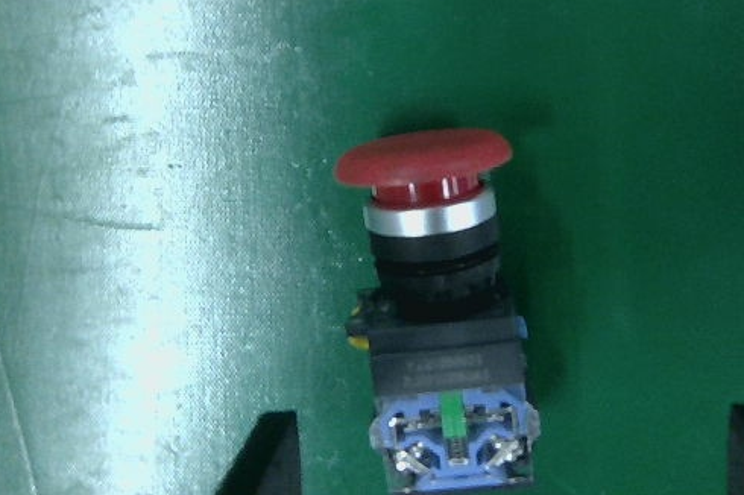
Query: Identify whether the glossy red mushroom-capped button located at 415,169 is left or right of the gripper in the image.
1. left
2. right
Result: 1
